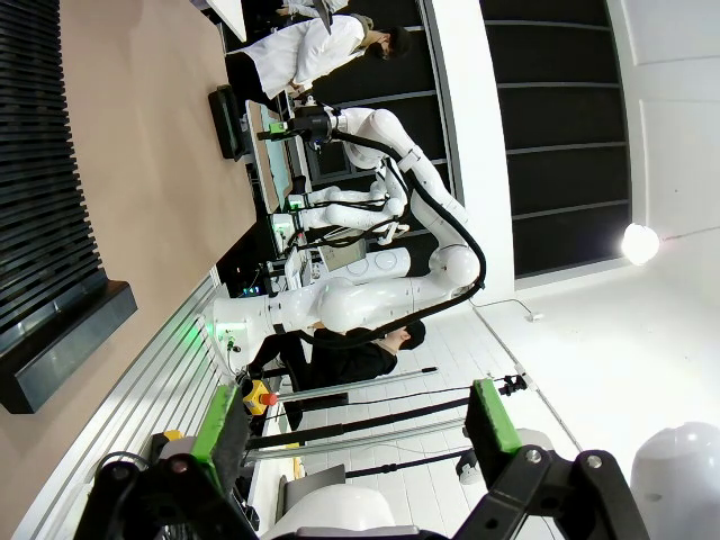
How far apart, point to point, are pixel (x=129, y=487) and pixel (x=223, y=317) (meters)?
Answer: 0.983 m
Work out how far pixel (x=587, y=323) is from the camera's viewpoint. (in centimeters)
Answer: 444.9 cm
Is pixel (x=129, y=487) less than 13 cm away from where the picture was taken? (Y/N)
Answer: Y
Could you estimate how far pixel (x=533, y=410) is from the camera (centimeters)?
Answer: 345.3 cm
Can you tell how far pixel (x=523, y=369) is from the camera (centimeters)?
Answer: 402.0 cm
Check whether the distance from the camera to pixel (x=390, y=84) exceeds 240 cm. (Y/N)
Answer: Y
